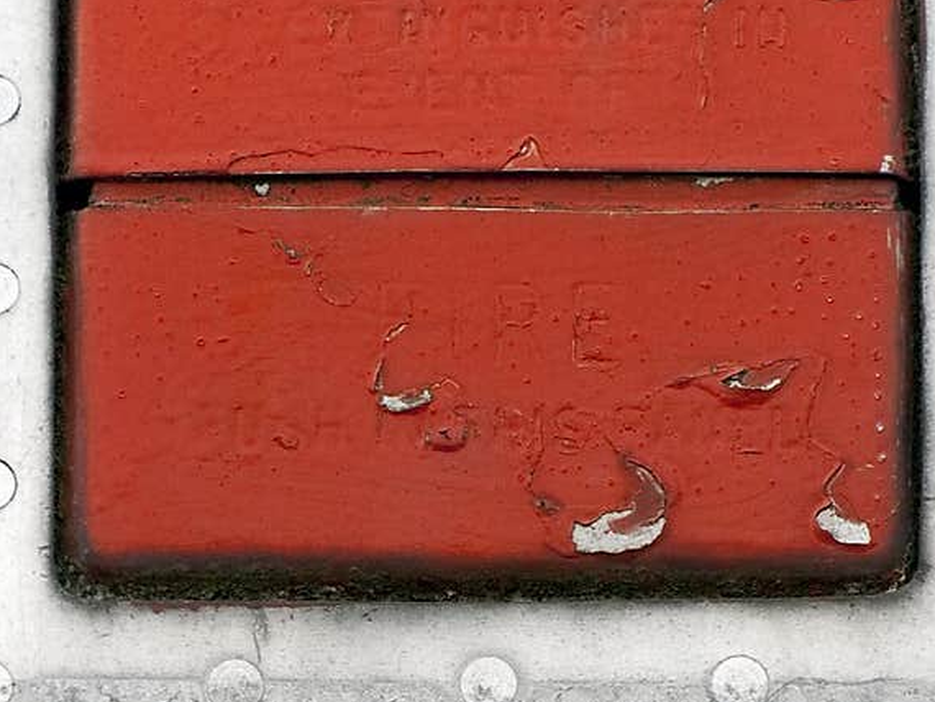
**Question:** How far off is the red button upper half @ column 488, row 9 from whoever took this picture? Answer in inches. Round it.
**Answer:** Around 15 in

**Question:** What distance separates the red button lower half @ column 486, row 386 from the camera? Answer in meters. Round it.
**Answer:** Around 0.37 m

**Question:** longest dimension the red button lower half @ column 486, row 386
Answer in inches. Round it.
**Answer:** Around 5 in

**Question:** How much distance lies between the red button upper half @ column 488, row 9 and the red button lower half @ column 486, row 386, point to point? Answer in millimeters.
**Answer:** Around 53 mm

